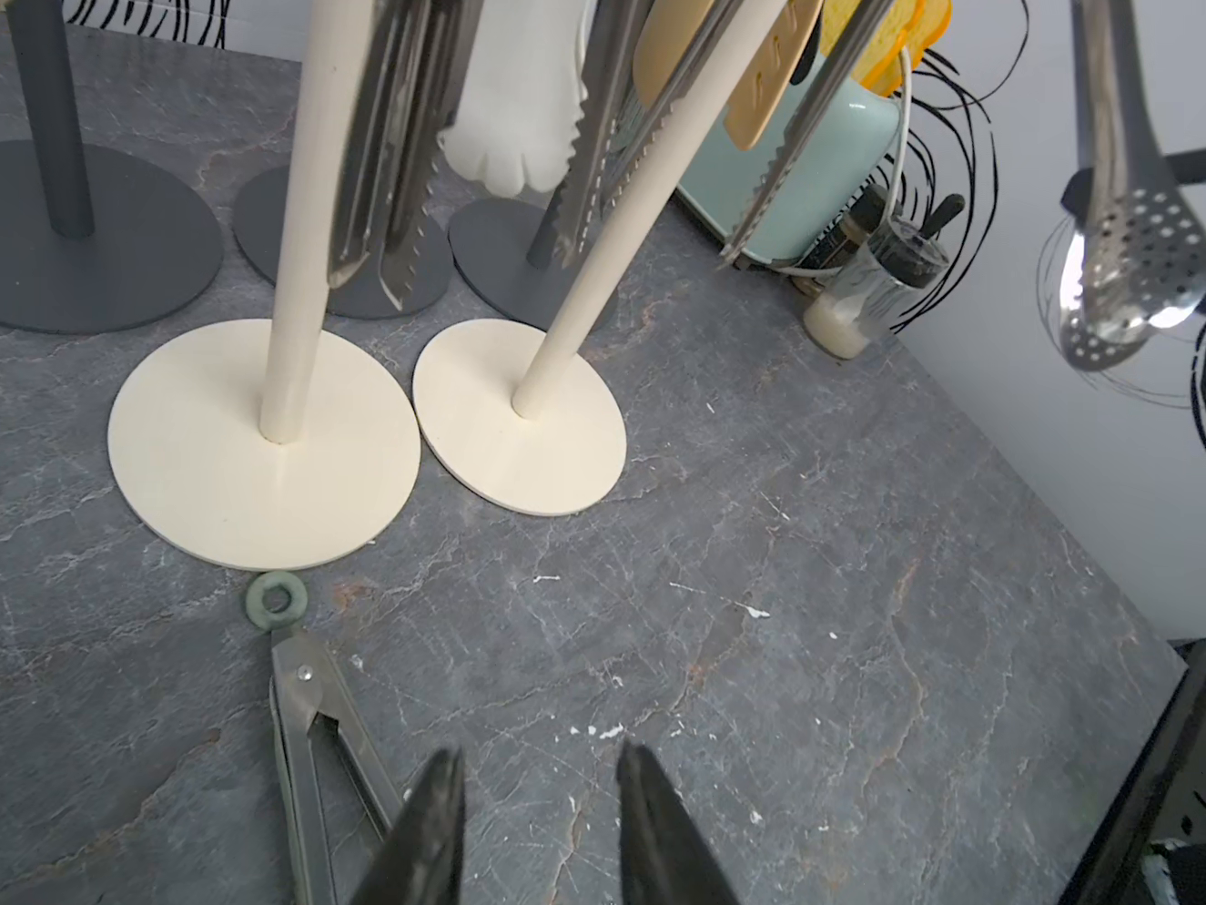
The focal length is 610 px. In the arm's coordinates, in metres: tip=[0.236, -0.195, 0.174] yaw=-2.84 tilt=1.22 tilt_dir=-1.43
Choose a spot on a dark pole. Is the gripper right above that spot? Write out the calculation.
Dark pole: at (36, 11)
Spot straight below the gripper: (345, 884)
Gap right in the picture ≈ -0.192 m
Gap up in the picture ≈ 0.252 m
Picture right, in the arm's axes = (cos(yaw), sin(yaw)) = (cos(-2.84), sin(-2.84)) = (-0.955, -0.297)
Picture up, in the arm's axes = (-sin(yaw), cos(yaw)) = (0.297, -0.955)
Move = gap right × picture right + gap up × picture up = -0.192 × (-0.955, -0.297) + 0.252 × (0.297, -0.955) = (0.258, -0.184) m
New position = tip + move = (0.236, -0.195) + (0.258, -0.184) = (0.494, -0.379) m
Distance to move = √(0.258² + (-0.184)²) = 0.317 m
Lined up (within 0.02 m)? 0.317 ≥ 0.02, so no
